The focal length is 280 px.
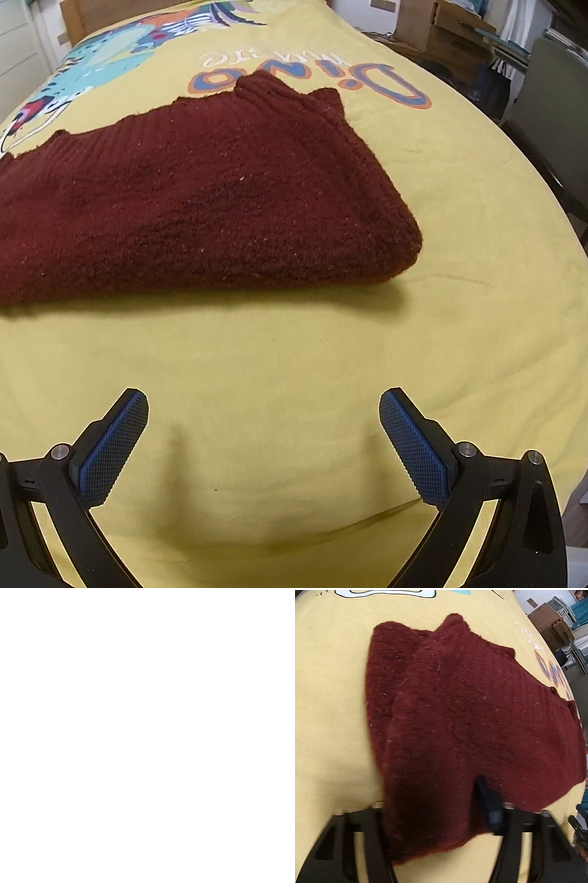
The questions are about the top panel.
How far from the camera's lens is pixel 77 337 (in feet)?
0.469

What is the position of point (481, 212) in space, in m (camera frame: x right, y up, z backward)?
(0.175, 0.076, -0.209)

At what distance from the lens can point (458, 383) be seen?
148 millimetres

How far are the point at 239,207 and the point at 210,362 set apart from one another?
0.094m

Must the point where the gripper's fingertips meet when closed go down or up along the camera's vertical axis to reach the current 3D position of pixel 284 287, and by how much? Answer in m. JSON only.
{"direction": "up", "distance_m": 0.047}

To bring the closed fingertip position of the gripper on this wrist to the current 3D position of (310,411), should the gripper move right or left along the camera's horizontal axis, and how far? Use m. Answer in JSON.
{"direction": "right", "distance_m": 0.021}

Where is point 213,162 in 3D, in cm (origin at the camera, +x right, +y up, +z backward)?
(-5.4, 9.3, -17.3)

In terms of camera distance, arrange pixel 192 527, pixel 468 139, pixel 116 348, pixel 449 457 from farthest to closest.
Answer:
pixel 468 139, pixel 116 348, pixel 192 527, pixel 449 457

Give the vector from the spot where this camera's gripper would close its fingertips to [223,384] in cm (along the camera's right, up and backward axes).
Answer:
(-2.6, -0.5, -1.4)

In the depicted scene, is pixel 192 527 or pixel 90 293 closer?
pixel 192 527

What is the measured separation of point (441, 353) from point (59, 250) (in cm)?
26.5

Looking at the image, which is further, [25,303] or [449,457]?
[25,303]

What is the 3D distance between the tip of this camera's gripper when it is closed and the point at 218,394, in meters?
0.032

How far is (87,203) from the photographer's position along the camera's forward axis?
0.160 meters

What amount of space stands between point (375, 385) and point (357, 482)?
2.20 inches

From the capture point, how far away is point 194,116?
193 millimetres

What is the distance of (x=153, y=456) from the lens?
0.394ft

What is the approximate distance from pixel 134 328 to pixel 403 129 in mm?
314

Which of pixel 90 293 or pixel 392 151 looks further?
pixel 392 151

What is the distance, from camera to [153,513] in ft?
0.344

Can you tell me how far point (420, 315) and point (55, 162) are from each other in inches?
13.44

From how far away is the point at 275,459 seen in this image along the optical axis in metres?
0.126

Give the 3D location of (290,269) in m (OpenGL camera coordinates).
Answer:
(-0.002, 0.014, -0.157)

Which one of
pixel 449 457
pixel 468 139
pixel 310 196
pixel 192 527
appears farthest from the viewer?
pixel 468 139

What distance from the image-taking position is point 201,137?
0.593 ft

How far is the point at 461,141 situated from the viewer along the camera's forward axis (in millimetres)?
265
